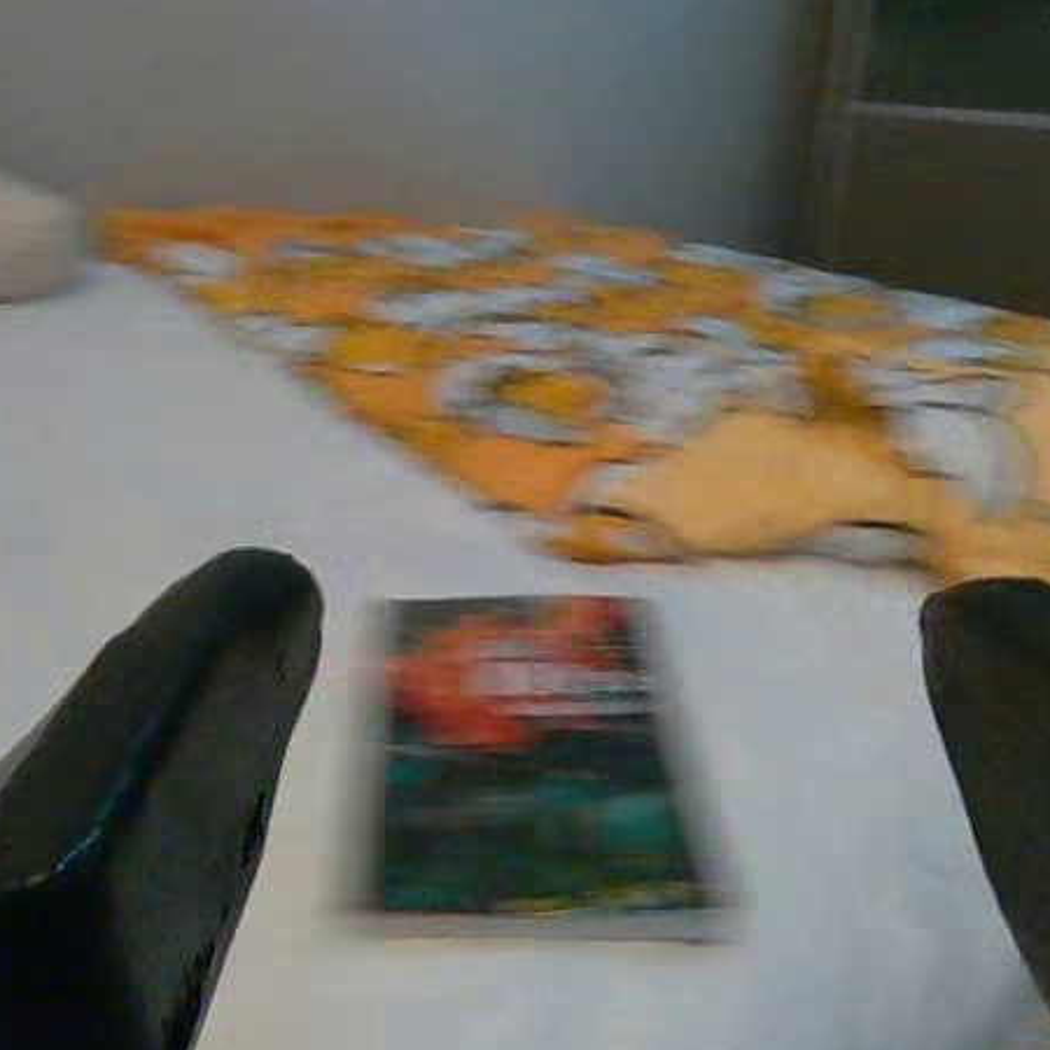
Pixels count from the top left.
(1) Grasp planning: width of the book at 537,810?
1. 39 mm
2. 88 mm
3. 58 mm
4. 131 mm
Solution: 4
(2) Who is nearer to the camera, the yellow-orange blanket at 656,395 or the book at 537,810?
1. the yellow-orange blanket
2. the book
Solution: 2
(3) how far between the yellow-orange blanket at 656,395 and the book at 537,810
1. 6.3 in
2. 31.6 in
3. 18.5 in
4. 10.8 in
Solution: 3
